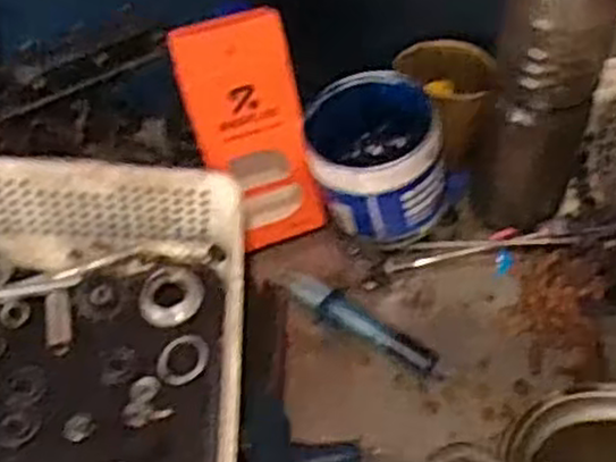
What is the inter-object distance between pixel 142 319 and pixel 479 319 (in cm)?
25.1

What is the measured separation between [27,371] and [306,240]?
22.4 cm

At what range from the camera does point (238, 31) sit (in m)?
0.593

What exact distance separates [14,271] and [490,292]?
358 millimetres

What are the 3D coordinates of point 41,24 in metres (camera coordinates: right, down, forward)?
(-0.196, -0.153, 0.653)

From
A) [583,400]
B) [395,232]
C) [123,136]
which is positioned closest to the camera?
[583,400]

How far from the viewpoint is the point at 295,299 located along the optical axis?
2.169 ft

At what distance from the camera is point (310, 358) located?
636 millimetres

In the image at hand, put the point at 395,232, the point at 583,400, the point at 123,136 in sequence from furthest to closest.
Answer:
the point at 123,136 > the point at 395,232 > the point at 583,400

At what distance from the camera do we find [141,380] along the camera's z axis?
607 millimetres

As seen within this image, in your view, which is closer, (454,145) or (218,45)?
(218,45)

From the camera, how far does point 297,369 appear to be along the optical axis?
0.629 m

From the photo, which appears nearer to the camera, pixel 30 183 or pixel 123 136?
pixel 30 183

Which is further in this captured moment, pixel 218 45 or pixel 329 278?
pixel 329 278

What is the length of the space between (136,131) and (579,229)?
0.392m

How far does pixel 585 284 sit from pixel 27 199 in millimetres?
424

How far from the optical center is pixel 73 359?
61.4cm

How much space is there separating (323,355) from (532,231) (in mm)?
191

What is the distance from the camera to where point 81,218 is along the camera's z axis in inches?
26.10

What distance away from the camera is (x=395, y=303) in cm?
65.7

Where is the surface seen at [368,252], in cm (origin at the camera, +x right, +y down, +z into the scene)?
(4.9, 1.8, 68.3)

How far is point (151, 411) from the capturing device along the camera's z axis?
1.949ft

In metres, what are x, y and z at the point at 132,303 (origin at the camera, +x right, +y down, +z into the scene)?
(-0.128, 0.054, 0.640)
